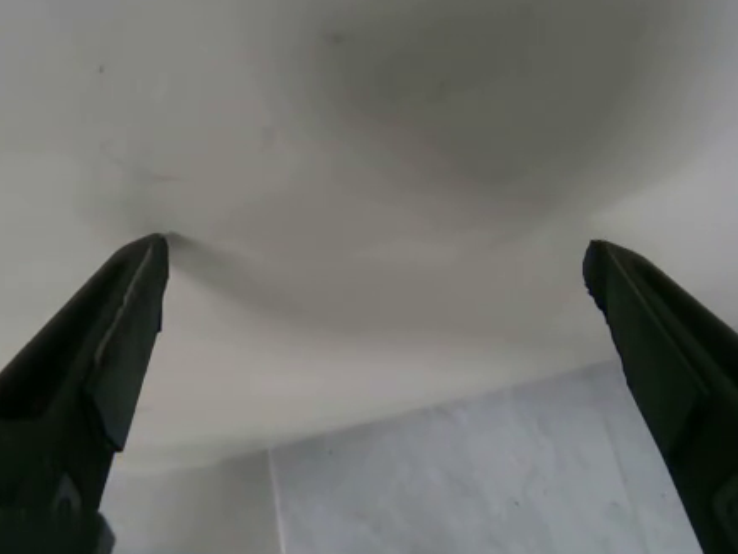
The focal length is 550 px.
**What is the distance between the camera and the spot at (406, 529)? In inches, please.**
Depth: 32.0 inches.

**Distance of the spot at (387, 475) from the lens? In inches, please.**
Roughly 32.1 inches from the viewpoint.

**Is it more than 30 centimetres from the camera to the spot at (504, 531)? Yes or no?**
Yes

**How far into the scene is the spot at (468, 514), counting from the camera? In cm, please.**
Its depth is about 75.5 centimetres.

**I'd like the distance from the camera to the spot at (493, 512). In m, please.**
It's 0.733 metres away.

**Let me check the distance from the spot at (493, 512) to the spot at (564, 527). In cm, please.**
It's about 9.2 centimetres.

